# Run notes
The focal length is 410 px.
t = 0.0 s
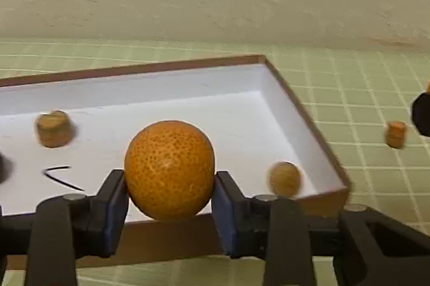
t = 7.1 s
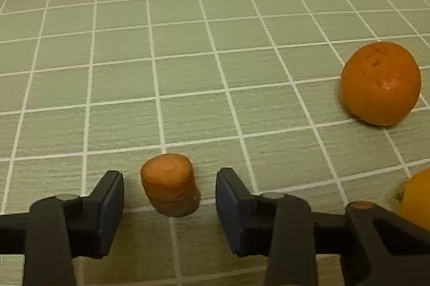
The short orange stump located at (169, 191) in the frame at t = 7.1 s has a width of 20 mm.
